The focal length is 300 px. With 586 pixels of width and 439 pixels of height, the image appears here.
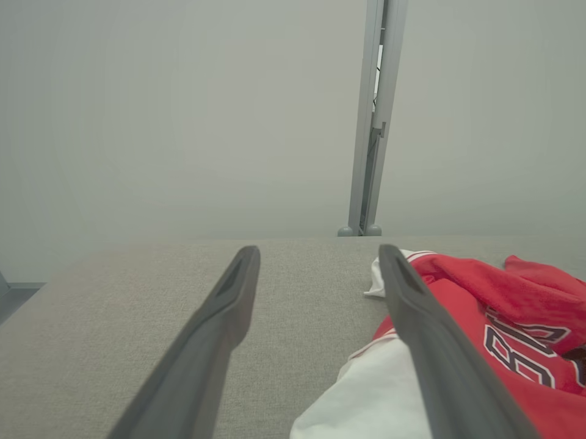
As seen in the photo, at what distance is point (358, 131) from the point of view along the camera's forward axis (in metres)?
0.670

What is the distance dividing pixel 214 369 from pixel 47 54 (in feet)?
2.599

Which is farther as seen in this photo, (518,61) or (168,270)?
(518,61)

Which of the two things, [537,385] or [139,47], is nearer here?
[537,385]

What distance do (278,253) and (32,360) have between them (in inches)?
11.12

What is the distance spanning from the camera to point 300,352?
0.887 ft

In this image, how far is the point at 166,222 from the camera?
2.566 feet

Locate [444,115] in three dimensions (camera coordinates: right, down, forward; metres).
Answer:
(0.342, -0.236, 0.653)

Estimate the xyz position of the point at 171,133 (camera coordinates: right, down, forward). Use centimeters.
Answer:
(-26.1, -18.5, 68.2)

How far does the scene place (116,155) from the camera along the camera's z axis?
2.313ft

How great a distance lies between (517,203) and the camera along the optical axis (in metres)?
0.735

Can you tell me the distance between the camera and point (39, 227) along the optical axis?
2.607 feet

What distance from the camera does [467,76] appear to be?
0.614 meters

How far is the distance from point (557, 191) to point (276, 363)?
0.864 m

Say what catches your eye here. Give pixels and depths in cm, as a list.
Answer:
- garment (543,341): 22.2 cm

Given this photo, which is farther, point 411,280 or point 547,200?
point 547,200

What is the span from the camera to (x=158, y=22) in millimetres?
588

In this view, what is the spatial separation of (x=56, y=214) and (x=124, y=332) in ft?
2.071
